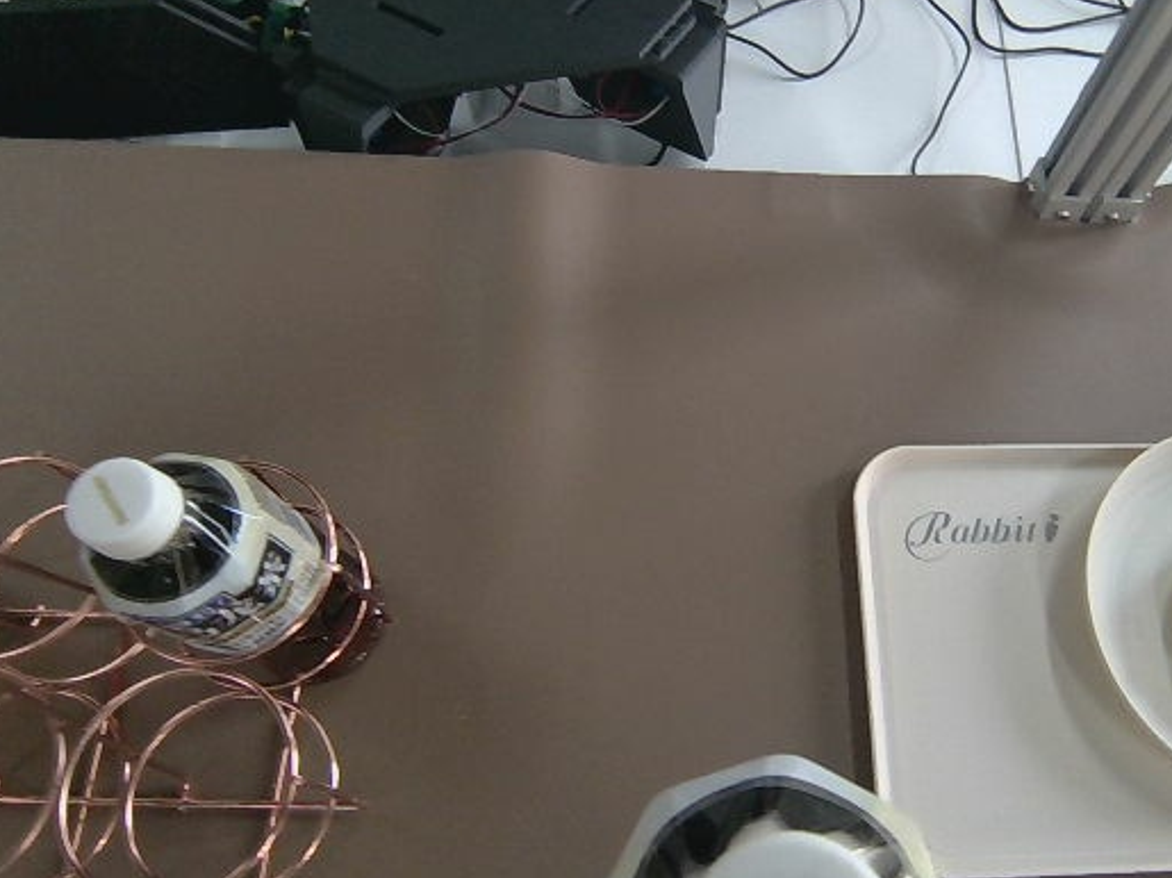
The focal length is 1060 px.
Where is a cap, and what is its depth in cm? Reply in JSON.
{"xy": [124, 506], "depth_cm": 33.6}
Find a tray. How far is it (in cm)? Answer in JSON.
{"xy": [1013, 749], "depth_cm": 53.9}
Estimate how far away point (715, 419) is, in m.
0.606
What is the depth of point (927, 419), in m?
0.616
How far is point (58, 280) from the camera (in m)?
0.613
